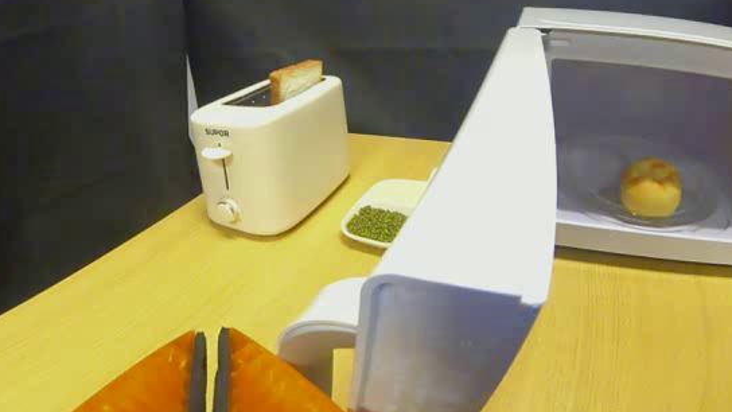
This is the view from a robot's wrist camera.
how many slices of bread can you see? Just one
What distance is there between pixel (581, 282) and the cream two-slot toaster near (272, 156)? Roughly 13.5 in.
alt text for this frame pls Gripper near an open microwave door, with a toaster behind on a wooden table.
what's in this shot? A wrist-camera view of a wooden table with a cream toaster, a white dish of green beans, and an open white microwave with a round bun-like item inside.
